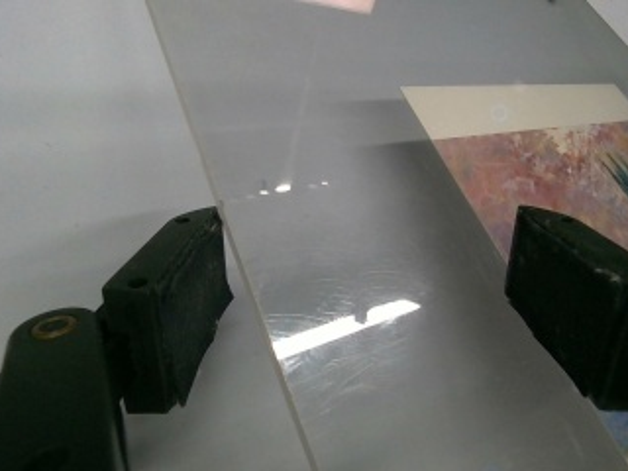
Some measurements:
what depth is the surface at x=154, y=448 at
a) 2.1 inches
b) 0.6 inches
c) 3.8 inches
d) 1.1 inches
c
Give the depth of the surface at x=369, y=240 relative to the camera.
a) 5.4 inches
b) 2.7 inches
a
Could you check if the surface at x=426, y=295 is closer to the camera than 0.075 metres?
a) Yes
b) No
b
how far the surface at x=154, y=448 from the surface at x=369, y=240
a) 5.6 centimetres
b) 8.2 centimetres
b
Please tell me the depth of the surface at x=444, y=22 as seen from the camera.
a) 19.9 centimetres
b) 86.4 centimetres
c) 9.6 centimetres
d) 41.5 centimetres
a
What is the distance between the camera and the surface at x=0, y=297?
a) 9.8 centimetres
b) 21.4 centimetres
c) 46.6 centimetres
a
